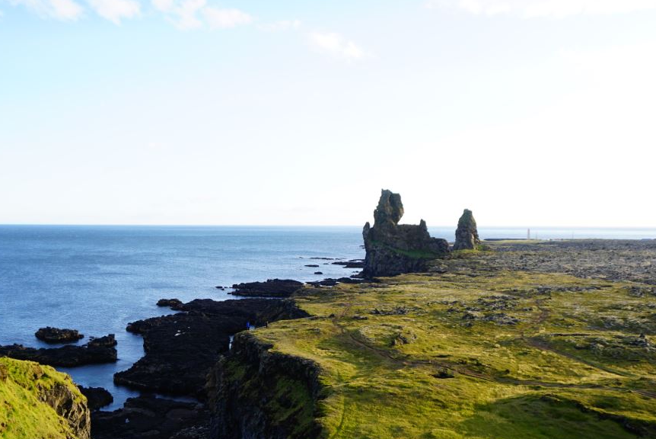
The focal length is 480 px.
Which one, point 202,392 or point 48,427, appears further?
point 202,392

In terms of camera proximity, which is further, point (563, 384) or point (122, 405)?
point (122, 405)

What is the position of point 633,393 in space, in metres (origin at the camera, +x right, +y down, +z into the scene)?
(24.92, 14.44, 42.29)

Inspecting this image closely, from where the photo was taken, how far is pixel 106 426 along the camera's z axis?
56.1 m

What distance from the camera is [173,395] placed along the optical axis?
71.0 meters

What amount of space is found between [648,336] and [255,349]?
48.4 metres

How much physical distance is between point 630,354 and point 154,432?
54.7 metres

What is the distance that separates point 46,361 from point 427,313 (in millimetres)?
62758

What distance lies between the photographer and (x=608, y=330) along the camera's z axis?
67.2 m

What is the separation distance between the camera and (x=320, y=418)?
40.6 meters

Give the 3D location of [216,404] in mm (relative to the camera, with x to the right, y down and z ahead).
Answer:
(-14152, 23379, 58958)

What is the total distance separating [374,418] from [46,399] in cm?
2615

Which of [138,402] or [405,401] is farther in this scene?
[138,402]

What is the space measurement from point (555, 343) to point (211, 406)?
43.3m

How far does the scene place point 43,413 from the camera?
32.6 metres

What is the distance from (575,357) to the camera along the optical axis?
55.8 metres

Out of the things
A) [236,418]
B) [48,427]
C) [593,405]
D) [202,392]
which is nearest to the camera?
[48,427]

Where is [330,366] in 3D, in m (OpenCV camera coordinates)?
(0.13, 15.74, 51.31)

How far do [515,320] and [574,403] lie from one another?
109 feet

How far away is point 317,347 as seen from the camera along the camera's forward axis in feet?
195

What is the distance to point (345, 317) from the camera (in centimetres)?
7515

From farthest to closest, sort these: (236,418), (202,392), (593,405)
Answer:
(202,392) → (236,418) → (593,405)

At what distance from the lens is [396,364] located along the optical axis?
5275 centimetres
